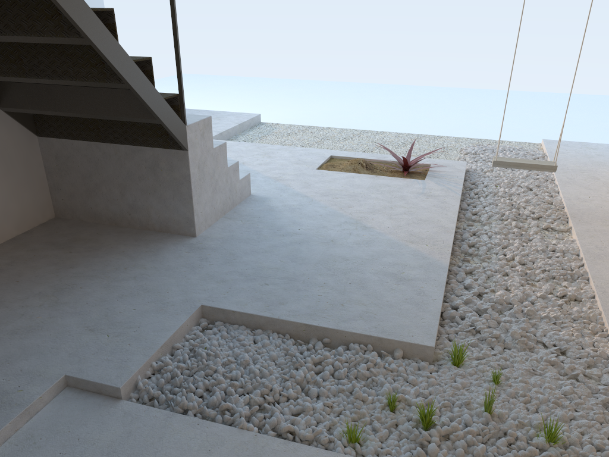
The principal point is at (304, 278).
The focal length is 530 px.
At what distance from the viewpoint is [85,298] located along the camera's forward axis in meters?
2.78

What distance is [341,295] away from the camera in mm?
2835

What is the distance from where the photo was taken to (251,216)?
386 cm

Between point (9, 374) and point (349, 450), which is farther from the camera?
point (9, 374)

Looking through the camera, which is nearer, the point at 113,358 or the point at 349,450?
the point at 349,450

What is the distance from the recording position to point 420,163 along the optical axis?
5.19m

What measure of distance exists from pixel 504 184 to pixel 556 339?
103 inches

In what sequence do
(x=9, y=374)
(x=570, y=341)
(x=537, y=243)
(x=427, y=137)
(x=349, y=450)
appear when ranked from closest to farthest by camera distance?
(x=349, y=450) < (x=9, y=374) < (x=570, y=341) < (x=537, y=243) < (x=427, y=137)

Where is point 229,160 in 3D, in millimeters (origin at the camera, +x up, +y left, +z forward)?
(886, 569, 3972)

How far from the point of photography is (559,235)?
382cm

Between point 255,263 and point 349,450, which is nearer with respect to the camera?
point 349,450

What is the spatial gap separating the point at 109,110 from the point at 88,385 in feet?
5.33

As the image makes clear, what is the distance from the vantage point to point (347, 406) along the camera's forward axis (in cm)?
217

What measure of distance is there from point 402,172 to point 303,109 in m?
7.56

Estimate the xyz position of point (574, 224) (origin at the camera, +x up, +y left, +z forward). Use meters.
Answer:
(0.41, -2.03, 3.95)

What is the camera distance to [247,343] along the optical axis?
8.42ft

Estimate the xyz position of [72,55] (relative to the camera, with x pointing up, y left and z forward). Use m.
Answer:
(1.11, 1.16, 2.62)

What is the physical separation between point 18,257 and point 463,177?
364 cm

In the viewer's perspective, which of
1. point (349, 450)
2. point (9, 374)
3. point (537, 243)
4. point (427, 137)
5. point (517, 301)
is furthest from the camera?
point (427, 137)

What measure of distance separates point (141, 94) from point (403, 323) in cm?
178

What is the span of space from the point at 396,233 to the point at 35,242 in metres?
2.39

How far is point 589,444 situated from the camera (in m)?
1.94

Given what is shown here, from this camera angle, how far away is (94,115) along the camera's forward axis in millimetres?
3046
